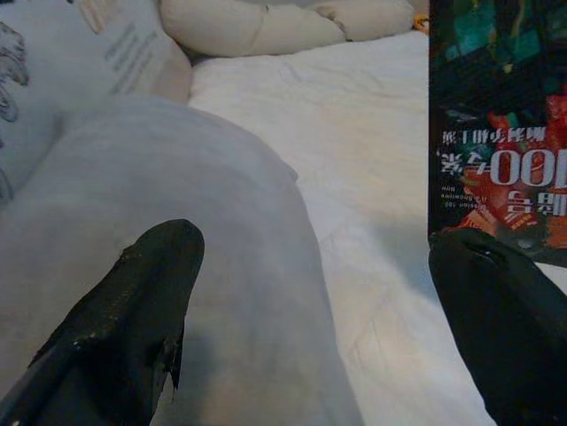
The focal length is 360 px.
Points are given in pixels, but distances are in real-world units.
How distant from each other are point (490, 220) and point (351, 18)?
950 mm

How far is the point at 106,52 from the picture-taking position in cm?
47.8

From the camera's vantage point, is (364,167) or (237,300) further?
(364,167)

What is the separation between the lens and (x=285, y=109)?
68.6cm

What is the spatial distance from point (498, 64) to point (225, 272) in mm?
218

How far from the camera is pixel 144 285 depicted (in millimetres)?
69

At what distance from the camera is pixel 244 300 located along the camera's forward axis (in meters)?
0.157

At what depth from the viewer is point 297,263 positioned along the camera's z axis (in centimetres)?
20.2

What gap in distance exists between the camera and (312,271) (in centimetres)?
21.3

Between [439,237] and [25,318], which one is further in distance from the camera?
[25,318]

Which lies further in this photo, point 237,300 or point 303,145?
point 303,145

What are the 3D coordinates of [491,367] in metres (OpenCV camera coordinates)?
(0.042, 0.031, 0.074)

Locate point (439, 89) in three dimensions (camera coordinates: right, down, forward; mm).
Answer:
(112, -91, 263)

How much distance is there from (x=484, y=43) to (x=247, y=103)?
536 mm

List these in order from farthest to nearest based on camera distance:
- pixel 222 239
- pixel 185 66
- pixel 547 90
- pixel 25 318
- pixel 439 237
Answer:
pixel 185 66
pixel 547 90
pixel 222 239
pixel 25 318
pixel 439 237

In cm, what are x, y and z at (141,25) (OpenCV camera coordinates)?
(-25.9, -33.7, 64.0)

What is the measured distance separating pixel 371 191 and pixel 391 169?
0.065m

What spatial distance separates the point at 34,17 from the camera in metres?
0.341

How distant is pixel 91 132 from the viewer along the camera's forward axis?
0.245 meters

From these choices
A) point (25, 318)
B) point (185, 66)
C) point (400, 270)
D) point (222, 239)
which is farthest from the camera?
point (185, 66)

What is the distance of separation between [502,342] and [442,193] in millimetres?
230

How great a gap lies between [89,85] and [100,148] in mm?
242

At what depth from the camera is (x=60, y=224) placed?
0.162 metres
